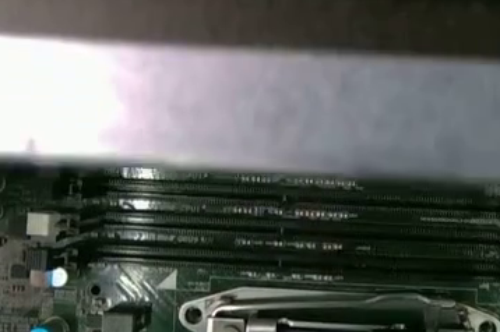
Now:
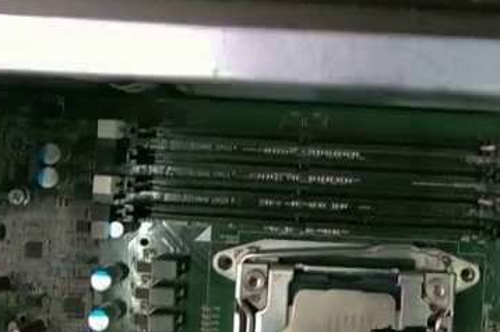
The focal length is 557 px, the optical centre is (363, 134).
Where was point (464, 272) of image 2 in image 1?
[483, 327]
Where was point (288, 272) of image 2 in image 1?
[269, 329]
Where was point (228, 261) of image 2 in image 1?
[197, 314]
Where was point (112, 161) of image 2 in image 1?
[51, 195]
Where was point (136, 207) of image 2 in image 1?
[81, 250]
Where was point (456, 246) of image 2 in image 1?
[473, 295]
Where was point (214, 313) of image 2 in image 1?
out of view
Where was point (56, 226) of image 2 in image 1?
out of view
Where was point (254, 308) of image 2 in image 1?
out of view
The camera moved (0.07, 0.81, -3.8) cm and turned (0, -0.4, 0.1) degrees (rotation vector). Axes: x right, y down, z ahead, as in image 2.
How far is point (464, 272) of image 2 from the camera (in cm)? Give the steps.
Same point in image 1: (483, 327)
Lens distortion: small
Without the rotation = (483, 327) rotated by (0, 0.4, -0.1) degrees = (487, 327)
Disparity in y = 327 - 272 = 55 px
Pixels from centre = 327 - 134 = 193 px
Depth = (focal length × move down - pixels from centre × move ahead) / disparity = (557 × 0.81 - 193 × (-3.8)) / 55 = (451.17 - (-733.4)) / 55 = 1184.57 / 55 = 21.5 cm
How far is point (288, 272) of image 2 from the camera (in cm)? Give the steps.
Same point in image 1: (269, 329)
Lens distortion: small
Without the rotation = (269, 329) rotated by (0, 0.4, -0.1) degrees = (273, 329)
Disparity in y = 329 - 272 = 57 px
Pixels from centre = 329 - 134 = 195 px
Depth = (focal length × move down - pixels from centre × move ahead) / disparity = (557 × 0.81 - 195 × (-3.8)) / 57 = (451.17 - (-741)) / 57 = 1192.17 / 57 = 20.9 cm
